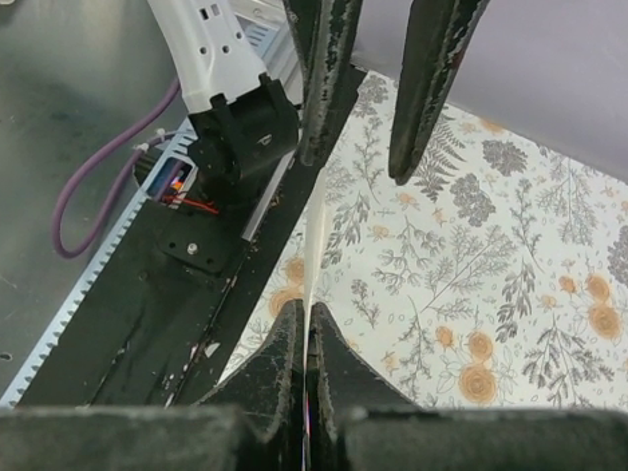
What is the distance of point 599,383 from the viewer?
1.771 ft

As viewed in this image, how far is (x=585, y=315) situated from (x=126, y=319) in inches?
19.06

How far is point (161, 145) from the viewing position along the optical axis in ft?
1.89

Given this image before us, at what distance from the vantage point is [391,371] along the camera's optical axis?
0.51m

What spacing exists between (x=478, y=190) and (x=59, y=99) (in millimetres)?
491

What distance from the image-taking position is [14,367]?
1.438 ft

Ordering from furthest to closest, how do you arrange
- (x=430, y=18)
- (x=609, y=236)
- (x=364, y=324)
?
(x=609, y=236), (x=364, y=324), (x=430, y=18)

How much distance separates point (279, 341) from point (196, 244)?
0.42 m

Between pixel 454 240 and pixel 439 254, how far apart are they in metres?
0.03

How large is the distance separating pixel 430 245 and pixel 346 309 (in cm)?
12.9

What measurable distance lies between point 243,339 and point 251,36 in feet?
1.32

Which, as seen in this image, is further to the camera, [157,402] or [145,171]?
[145,171]

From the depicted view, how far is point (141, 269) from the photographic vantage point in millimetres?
501

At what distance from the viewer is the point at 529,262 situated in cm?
59.7

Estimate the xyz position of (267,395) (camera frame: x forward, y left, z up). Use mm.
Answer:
(82, 7, -25)

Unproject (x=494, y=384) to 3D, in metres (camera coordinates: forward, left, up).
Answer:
(0.518, -0.181, -0.149)

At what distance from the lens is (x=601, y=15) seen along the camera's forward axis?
0.60 meters

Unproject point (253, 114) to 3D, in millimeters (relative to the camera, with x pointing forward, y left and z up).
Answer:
(439, 50, 100)

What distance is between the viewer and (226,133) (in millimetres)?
427

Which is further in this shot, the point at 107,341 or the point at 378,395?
the point at 107,341

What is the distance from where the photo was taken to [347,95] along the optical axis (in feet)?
2.20

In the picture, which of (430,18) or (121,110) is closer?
(430,18)

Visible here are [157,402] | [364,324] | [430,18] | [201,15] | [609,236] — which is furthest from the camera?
[609,236]
